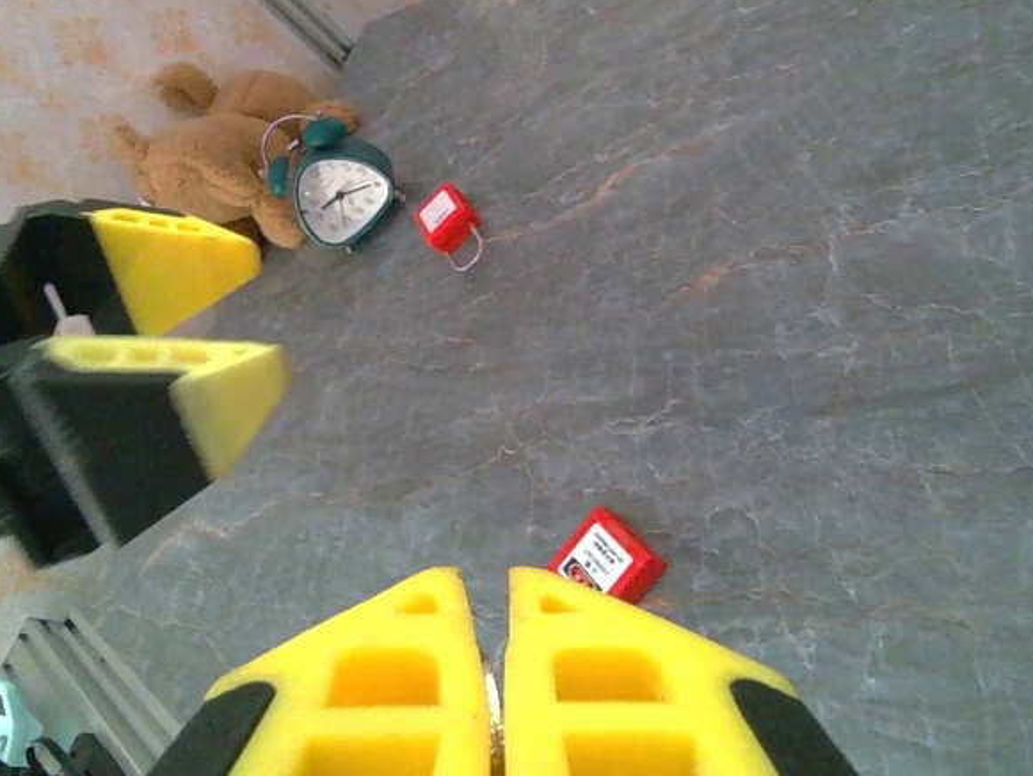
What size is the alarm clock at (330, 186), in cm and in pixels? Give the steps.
Physical span ≈ 8.7 cm
Edges: (298, 218), (373, 144)
Span in pixels = √((373 − 298)² + (218 − 144)²) = 105 px
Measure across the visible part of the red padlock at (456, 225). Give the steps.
Physical span ≈ 4.0 cm
Edges: (434, 248), (473, 209)
Span in pixels = √((473 − 434)² + (248 − 209)²) = 55 px
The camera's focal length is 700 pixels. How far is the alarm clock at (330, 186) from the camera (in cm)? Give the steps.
Distance from the camera = focal length × physical span / span in pixels = 700 × 8.7 / 105 = 58.0 cm
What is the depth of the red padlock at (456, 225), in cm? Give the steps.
Distance from the camera = focal length × physical span / span in pixels = 700 × 4.0 / 55 = 50.9 cm
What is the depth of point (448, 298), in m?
0.50
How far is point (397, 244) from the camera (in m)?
0.57
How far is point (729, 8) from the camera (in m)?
0.45
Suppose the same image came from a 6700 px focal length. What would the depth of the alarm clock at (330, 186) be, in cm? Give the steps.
Distance from the camera = focal length × physical span / span in pixels = 6700 × 8.7 / 105 = 555.1 cm
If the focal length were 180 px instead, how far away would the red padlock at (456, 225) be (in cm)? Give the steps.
Distance from the camera = focal length × physical span / span in pixels = 180 × 4.0 / 55 = 13.1 cm
